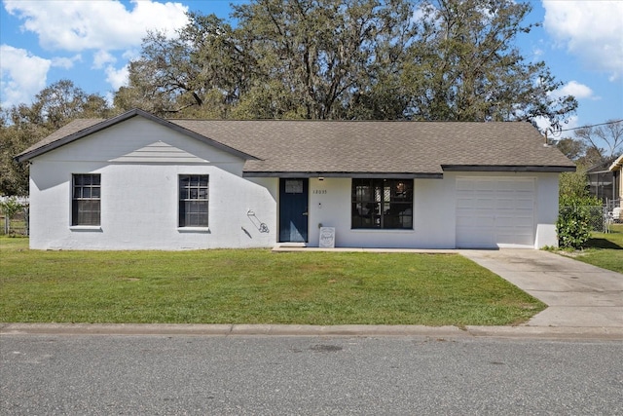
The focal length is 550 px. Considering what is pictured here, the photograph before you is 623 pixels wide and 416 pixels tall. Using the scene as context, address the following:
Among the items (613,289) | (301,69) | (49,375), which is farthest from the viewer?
(301,69)

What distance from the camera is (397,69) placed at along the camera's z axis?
1304 inches

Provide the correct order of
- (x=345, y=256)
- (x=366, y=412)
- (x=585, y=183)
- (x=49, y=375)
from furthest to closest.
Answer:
(x=585, y=183), (x=345, y=256), (x=49, y=375), (x=366, y=412)

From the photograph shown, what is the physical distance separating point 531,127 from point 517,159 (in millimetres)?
4009

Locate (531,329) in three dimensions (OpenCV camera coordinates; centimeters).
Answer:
(296, 164, 733)

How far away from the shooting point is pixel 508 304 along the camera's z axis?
8.84 metres

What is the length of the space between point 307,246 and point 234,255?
275cm

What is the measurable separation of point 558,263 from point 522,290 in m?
4.52

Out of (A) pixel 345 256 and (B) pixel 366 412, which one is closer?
(B) pixel 366 412

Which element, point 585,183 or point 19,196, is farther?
point 585,183

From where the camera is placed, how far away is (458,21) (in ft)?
113

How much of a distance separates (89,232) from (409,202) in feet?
33.7

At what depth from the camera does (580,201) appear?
18.0 m

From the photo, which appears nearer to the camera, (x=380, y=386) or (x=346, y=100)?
(x=380, y=386)

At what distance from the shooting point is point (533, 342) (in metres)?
6.91

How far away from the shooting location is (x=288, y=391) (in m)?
4.97

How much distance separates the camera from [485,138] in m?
19.2

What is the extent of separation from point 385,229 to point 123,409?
13408 millimetres

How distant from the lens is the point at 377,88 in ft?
104

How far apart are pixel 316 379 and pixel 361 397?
629 mm

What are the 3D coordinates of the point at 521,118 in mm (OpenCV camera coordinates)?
(13005, -5552, 33812)

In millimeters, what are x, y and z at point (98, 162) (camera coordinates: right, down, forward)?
(-6727, -1447, 17250)

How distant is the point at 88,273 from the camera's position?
1196cm
